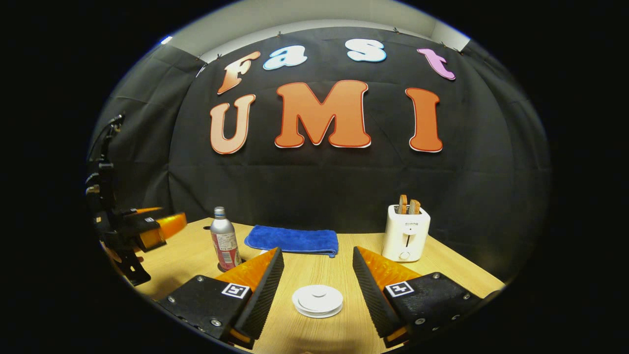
is the spot at pixel (362, 139) behind the spot at pixel (225, 151) depth-wise
no
Tell me the distance between the spot at pixel (280, 226) and the spot at pixel (225, 151). (Unit: cm)
47.4
Tell me how far into the scene the spot at pixel (280, 226) sits, measured from the camera. (Unit: cm)
65.3
Of the spot at pixel (279, 292) and the spot at pixel (336, 121), which one is farther from the camera?
spot at pixel (336, 121)
